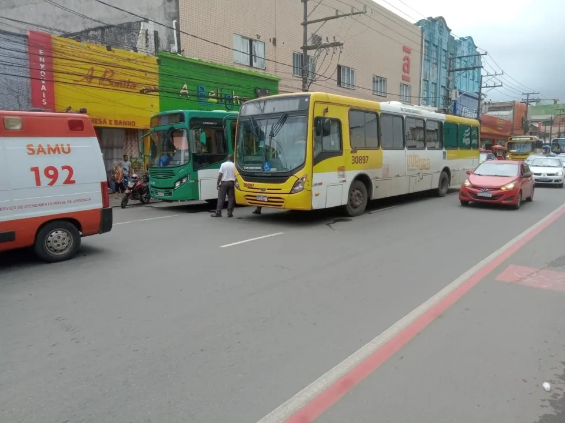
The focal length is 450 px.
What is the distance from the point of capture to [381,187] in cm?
1306

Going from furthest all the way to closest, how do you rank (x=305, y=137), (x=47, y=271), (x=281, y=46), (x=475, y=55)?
(x=475, y=55) > (x=281, y=46) > (x=305, y=137) > (x=47, y=271)

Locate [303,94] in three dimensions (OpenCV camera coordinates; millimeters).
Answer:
(497, -2715, 10508)

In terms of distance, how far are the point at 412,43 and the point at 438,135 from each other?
26063mm

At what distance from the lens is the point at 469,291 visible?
5824 millimetres

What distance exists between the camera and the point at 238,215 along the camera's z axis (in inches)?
495

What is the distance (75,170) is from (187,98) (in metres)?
14.4

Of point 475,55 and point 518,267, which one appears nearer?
point 518,267

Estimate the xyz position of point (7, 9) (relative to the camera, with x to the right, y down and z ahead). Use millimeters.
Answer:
(-15676, -11551, 25891)

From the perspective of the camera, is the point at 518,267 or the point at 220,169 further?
the point at 220,169

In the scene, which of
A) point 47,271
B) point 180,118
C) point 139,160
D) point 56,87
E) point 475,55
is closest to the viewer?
point 47,271

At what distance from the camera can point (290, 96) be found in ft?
35.2

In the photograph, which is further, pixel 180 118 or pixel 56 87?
pixel 56 87

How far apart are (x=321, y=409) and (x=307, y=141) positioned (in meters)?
7.78

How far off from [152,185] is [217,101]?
9.22 m

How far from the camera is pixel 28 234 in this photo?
6.96m

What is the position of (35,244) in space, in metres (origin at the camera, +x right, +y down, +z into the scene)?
(-3.86, 0.52, 7.09)

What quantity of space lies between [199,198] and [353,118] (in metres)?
5.27

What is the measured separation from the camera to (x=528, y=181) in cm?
1466

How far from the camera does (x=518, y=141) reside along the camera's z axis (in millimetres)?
41812

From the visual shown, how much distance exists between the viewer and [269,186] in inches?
426

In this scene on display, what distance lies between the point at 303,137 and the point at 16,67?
11.1 metres

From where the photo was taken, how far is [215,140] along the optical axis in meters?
14.2
